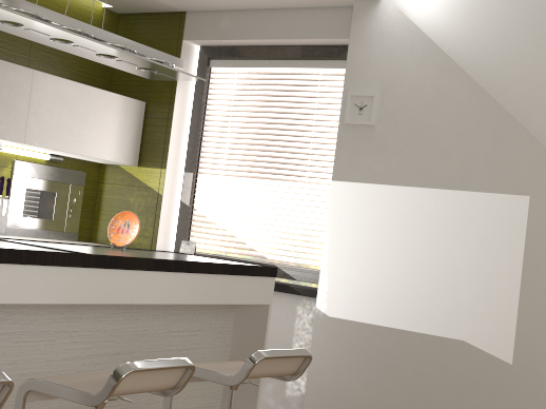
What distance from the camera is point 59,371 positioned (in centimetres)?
380

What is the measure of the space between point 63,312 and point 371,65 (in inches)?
93.7

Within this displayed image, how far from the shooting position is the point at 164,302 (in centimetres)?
404

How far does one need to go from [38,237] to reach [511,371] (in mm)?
2950

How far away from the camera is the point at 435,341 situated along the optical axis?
195 inches

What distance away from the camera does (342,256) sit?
526cm

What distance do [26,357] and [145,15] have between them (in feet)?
10.6

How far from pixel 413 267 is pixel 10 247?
2384 millimetres

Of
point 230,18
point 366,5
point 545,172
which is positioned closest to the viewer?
point 545,172

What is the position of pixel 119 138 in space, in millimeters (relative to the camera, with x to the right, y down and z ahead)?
(-987, -425, 5963)

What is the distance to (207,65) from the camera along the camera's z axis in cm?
616

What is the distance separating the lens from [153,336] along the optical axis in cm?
433

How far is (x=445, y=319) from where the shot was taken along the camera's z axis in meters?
4.94

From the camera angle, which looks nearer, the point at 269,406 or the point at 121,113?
the point at 269,406

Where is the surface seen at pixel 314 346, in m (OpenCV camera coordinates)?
(0.23, 0.80, 5.29)

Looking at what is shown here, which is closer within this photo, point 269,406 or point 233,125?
point 269,406

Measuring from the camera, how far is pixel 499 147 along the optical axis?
4882 millimetres

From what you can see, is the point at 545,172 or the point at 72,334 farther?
the point at 545,172

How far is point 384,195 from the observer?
17.0ft

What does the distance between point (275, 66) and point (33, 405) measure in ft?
9.71

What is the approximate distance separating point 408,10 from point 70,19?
2136 millimetres

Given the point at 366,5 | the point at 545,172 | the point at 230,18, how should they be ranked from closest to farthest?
1. the point at 545,172
2. the point at 366,5
3. the point at 230,18

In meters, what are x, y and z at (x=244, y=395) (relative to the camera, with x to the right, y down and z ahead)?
(-0.15, 1.00, 4.87)
